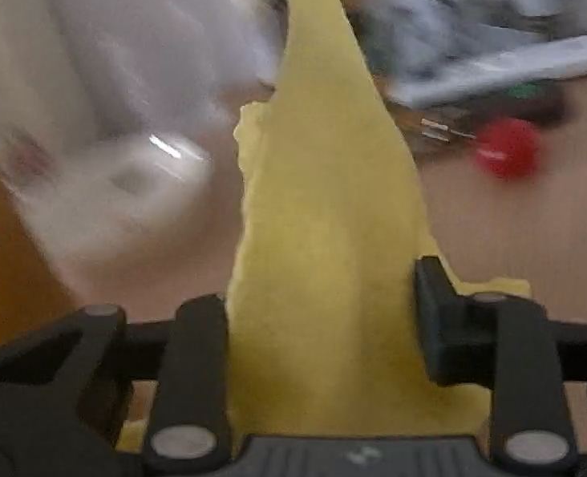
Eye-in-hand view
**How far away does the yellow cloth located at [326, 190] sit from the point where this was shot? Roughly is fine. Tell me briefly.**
Roughly 110 millimetres.

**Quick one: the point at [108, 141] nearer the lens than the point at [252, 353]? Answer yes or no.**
No.

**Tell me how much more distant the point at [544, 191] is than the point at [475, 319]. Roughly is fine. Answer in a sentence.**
My estimate is 173 millimetres.

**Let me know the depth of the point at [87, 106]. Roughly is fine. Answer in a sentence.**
The camera is 590 millimetres from the point at [87, 106].

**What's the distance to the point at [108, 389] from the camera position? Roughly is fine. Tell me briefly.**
Around 82 millimetres.

